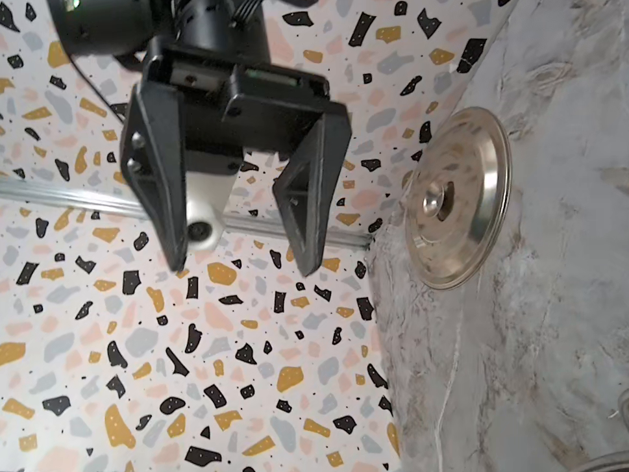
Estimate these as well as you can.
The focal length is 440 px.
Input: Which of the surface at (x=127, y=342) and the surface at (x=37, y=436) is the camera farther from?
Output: surface at (x=127, y=342)
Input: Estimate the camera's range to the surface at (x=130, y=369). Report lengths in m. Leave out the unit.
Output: 0.729
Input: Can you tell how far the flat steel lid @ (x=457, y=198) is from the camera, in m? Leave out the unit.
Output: 0.678
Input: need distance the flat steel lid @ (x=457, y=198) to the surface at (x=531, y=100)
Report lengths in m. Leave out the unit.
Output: 0.154
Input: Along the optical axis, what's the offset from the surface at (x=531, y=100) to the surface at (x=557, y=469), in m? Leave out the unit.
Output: -0.126
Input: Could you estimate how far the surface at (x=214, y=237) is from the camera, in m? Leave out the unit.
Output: 0.303
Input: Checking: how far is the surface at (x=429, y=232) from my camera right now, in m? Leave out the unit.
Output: 0.731
